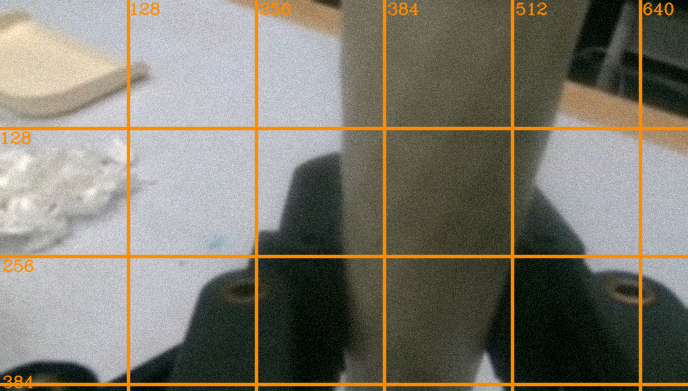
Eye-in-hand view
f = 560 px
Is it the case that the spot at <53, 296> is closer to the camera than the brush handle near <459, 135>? no
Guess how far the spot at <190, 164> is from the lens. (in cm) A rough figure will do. 38 cm
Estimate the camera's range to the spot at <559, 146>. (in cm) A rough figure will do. 41 cm
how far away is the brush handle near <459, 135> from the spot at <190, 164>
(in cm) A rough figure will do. 34 cm
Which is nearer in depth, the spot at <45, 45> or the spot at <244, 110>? the spot at <244, 110>
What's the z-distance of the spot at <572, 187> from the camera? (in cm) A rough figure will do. 37 cm
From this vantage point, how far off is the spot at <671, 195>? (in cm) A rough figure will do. 37 cm
